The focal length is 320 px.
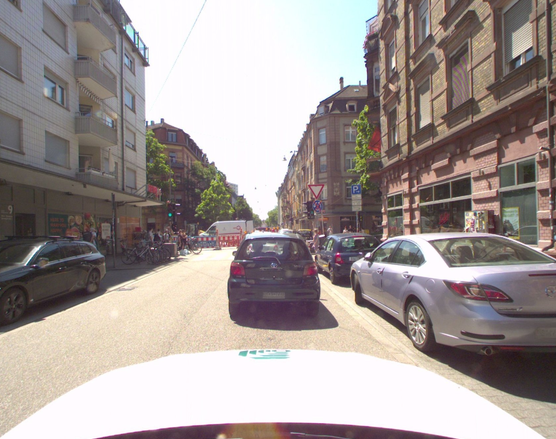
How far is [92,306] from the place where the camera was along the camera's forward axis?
22.0 feet

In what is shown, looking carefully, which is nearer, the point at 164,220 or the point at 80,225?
the point at 80,225

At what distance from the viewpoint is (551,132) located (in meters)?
7.68

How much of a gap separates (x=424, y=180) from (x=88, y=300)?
1291 cm

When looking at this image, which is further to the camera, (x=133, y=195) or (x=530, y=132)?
(x=133, y=195)

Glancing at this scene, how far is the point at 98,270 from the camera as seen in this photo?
8518 mm

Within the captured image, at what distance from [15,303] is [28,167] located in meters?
6.49

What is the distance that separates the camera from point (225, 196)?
172ft

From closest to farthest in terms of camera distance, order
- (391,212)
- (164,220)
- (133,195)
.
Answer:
(391,212) → (133,195) → (164,220)

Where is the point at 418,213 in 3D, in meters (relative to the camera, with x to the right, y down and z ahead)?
(6.12, -0.23, 14.46)

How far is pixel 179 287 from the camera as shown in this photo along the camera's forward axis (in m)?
8.79

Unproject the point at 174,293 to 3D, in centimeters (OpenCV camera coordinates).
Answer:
(-264, 185, 794)

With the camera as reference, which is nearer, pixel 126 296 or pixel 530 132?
pixel 126 296

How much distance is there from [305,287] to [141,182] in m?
21.7

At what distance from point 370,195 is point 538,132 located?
1304 inches

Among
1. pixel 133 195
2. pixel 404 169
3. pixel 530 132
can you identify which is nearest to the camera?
pixel 530 132

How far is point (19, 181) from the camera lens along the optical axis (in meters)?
11.8

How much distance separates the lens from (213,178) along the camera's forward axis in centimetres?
5490

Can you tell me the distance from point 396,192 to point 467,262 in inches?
499

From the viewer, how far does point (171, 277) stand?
10816 mm

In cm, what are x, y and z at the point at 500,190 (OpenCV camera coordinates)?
(618, -80, 937)

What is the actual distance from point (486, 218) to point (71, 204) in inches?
695

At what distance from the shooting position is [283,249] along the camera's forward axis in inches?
258
